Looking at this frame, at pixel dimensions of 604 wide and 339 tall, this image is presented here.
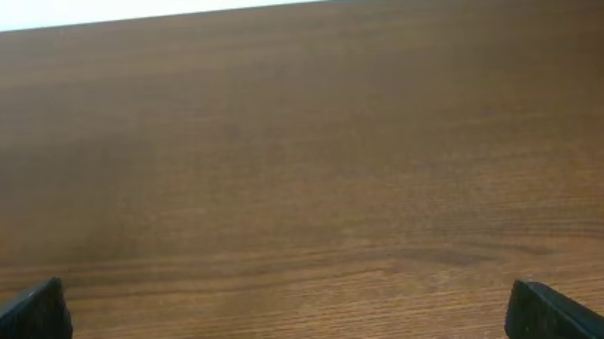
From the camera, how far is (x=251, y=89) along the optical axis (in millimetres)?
442

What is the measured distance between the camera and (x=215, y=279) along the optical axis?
0.936ft

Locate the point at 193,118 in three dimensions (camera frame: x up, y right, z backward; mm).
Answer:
(45, -97, -409)

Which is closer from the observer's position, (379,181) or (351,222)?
(351,222)

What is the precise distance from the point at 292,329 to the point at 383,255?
0.074m

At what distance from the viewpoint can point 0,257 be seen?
30.3 centimetres

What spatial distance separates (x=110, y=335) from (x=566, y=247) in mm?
276

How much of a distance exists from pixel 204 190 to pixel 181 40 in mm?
258

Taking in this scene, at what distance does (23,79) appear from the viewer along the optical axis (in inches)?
18.75

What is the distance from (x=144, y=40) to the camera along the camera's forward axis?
53.1 centimetres

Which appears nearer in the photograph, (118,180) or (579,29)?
(118,180)

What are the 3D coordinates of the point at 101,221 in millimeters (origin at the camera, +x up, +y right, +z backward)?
(-36, -140, -323)

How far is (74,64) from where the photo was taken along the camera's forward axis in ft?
1.618

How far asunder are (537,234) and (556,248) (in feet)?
0.044

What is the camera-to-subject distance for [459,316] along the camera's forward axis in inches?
10.34

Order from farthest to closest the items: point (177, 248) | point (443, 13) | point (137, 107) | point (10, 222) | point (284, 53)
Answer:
point (443, 13)
point (284, 53)
point (137, 107)
point (10, 222)
point (177, 248)

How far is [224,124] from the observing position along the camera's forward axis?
0.402 m

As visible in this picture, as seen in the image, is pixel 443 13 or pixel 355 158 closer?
pixel 355 158

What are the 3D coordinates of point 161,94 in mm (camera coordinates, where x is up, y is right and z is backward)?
(73, -136, -442)

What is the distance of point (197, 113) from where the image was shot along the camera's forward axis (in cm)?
41.7

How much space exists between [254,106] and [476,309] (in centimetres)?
25.0

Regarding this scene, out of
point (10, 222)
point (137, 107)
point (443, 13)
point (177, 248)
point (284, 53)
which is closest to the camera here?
point (177, 248)

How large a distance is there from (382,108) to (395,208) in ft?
0.390
